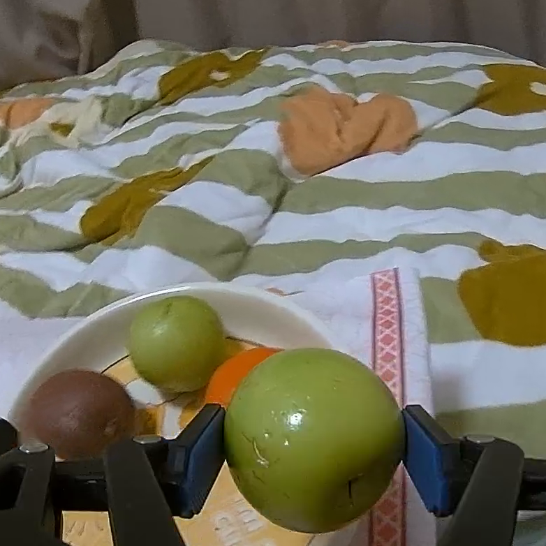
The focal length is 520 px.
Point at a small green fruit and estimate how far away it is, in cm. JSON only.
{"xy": [176, 338], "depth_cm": 25.5}
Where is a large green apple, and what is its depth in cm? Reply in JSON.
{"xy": [311, 424], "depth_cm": 11.8}
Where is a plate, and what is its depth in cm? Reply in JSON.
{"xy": [253, 317], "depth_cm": 29.1}
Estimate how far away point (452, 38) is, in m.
1.206
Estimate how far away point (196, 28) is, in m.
1.233
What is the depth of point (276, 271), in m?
0.625
